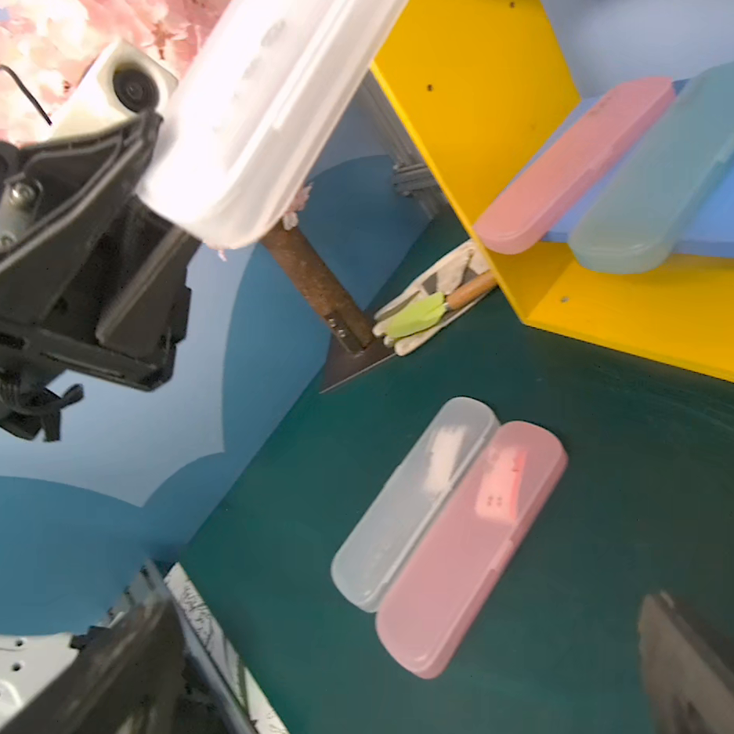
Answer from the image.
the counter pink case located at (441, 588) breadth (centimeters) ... 7.7
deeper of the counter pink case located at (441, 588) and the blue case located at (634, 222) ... counter pink case
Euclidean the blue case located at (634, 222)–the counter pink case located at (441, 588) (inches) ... 12.1
